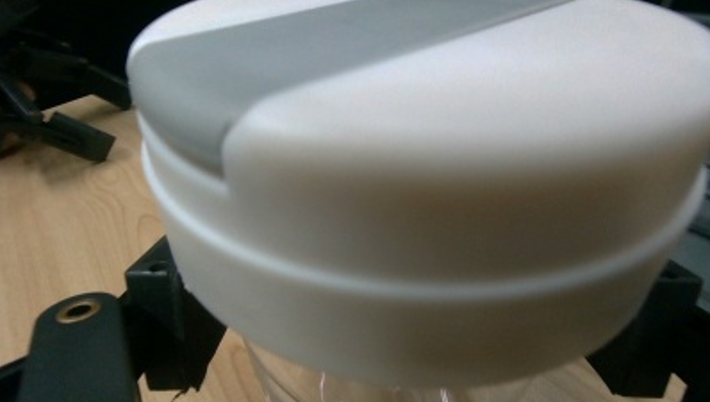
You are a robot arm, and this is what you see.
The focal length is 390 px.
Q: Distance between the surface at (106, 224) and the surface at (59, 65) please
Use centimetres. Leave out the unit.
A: 17
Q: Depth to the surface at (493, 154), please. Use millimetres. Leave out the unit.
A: 39
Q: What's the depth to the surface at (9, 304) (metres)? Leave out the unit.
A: 0.18
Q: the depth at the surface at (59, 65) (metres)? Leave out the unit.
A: 0.30
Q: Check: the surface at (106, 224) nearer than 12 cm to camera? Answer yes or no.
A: No.
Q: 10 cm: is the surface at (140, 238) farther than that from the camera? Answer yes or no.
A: Yes.
